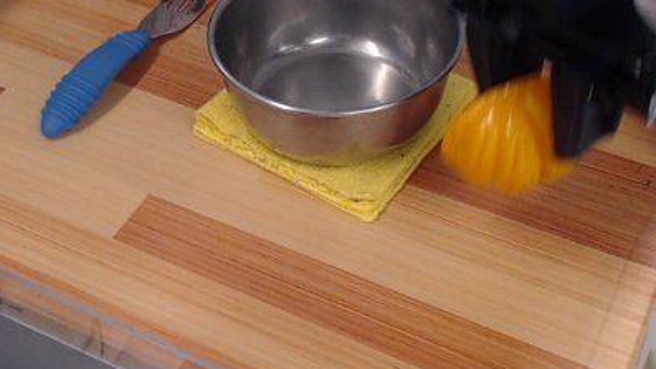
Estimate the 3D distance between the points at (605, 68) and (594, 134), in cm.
4.5
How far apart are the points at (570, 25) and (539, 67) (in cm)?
6.5
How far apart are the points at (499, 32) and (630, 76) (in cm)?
5.5
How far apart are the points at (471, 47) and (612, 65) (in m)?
0.06
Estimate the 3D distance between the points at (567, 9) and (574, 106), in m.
0.04
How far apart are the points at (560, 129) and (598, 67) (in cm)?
3.4
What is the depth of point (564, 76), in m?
0.36
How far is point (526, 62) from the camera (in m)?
0.41
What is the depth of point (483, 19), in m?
0.39
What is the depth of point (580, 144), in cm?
38.0
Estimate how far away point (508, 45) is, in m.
0.40
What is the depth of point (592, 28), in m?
0.35
